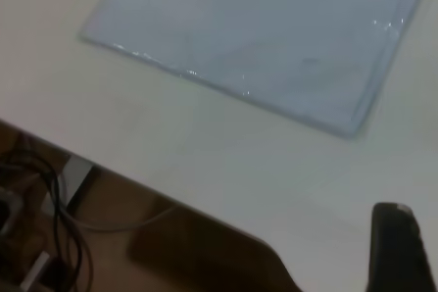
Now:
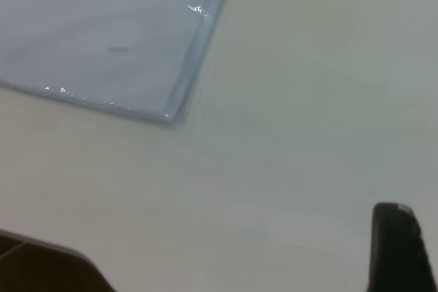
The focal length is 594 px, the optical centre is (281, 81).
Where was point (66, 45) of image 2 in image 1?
[266, 53]
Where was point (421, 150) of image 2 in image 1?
out of view
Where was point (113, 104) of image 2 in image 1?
[302, 112]
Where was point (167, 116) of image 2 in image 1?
[349, 128]
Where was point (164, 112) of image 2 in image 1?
[347, 124]
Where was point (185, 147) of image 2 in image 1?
[364, 161]
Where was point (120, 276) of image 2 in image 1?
[299, 271]
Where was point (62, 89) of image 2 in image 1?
[259, 95]
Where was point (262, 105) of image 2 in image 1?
out of view
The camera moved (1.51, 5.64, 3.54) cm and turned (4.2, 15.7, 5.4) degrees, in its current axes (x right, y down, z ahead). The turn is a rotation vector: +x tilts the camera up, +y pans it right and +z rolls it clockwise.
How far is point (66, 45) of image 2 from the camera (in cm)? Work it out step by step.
Same point in image 1: (266, 53)
Lens distortion: small
Corrected for the turn = (266, 53) rotated by (-4.2, -15.7, -5.4) degrees = (97, 106)
Disparity in y = 106 - 45 = 61 px
Pixels from centre = 106 - 81 = 25 px
Depth = (focal length × move down - pixels from centre × move ahead) / disparity = (594 × 5.64 - 25 × 3.54) / 61 = (3350.16 - 88.5) / 61 = 3261.66 / 61 = 53.5 cm
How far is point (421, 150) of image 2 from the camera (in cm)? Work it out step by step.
Same point in image 1: out of view, so can't triangulate
Estimated depth ≈ 50.9 cm
